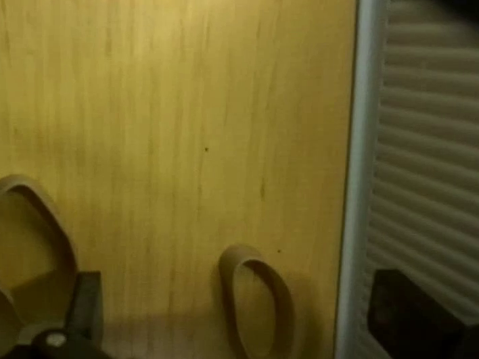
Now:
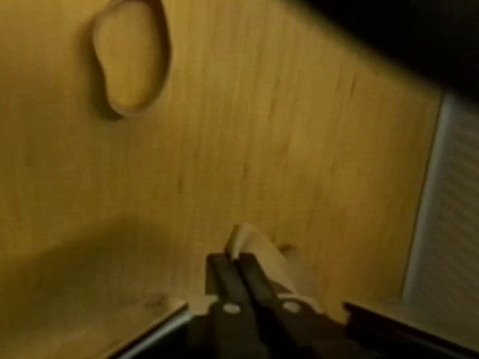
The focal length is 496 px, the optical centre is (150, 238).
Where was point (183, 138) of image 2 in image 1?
hidden
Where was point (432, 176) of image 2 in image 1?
[345, 350]
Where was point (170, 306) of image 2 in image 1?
moved
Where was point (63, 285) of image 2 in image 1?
out of view
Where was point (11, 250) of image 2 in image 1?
out of view
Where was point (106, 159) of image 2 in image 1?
out of view
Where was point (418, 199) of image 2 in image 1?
out of view
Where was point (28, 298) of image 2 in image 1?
out of view
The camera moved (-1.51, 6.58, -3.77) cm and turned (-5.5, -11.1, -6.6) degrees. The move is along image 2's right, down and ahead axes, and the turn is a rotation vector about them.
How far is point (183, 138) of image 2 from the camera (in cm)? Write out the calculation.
Match in image 1: hidden, so can't triangulate
Depth ≈ 22.6 cm
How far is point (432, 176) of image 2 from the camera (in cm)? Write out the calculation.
Match in image 1: (345, 350)
Lens distortion: small
Corrected for the turn = (345, 350) rotated by (5.5, 11.1, 6.6) degrees = (448, 338)
Parallax in y = 338 − 176 = 162 px
Pixels from centre = 338 − 238 = 100 px
Depth = (focal length × move down − pixels from centre × move ahead) ÷ parallax = (496 × 6.58 − 100 × (-3.77)) ÷ 162 = (3263.68 − (-377)) ÷ 162 = 3640.68 ÷ 162 = 22.5 cm
